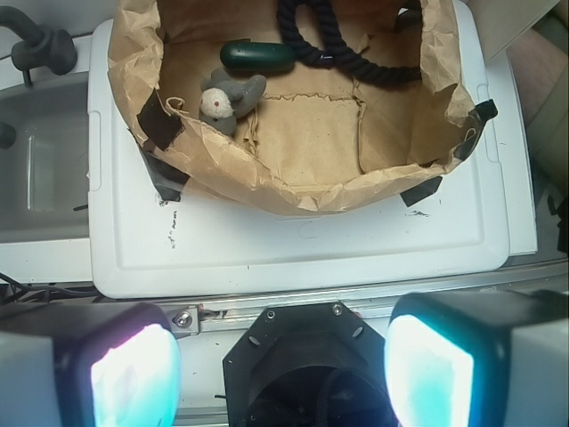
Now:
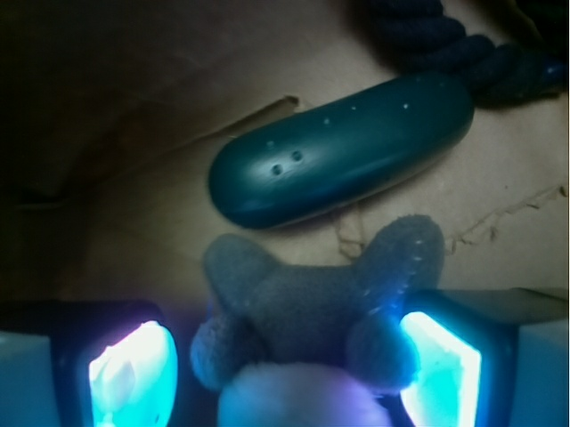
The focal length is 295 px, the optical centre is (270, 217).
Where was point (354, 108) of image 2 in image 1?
[261, 45]
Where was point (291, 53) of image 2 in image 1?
[256, 28]
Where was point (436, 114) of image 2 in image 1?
[281, 55]
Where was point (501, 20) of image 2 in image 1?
[322, 41]
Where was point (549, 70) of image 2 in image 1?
[323, 57]
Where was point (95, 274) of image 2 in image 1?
[167, 72]
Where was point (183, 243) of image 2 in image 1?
[201, 71]
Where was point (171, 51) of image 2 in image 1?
[221, 12]
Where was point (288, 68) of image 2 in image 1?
[253, 32]
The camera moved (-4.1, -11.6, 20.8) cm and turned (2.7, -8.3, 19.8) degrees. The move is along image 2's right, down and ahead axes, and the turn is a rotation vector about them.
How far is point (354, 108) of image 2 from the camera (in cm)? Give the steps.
In image 1: (261, 45)
Lens distortion: small
Corrected for the turn = (261, 45) rotated by (-2.7, 8.3, -19.8) degrees = (249, 70)
Shift in x = 249 - 354 = -105 px
Pixels from centre = 249 - 270 = -21 px
Depth = (focal length * move right - pixels from centre * move ahead) / shift = (295 * (-4.1) - (-21) * 20.8) / (-105) = (-1209.5 - (-436.8)) / (-105) = -772.7 / (-105) = 7.4 cm
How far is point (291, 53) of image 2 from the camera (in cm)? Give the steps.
In image 1: (256, 28)
Lens distortion: too large to triangulate
Estimated depth ≈ 9.2 cm
